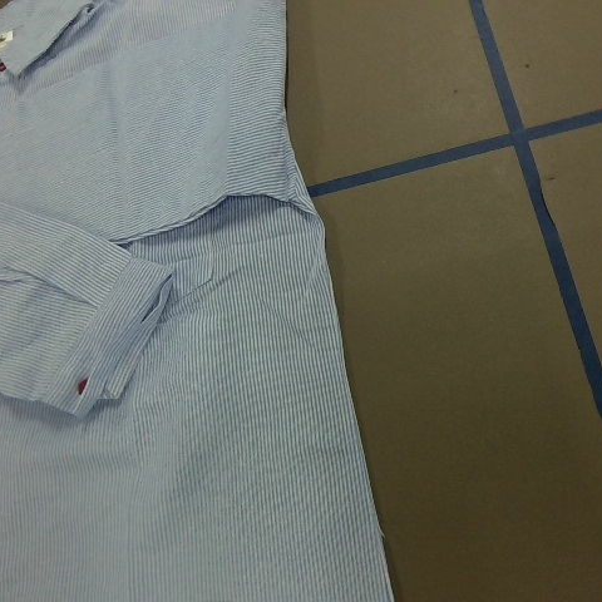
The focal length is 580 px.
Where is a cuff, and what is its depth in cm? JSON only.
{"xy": [143, 312], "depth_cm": 39.7}
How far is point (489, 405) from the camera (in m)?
0.346
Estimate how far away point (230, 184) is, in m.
0.404
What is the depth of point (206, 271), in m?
0.412
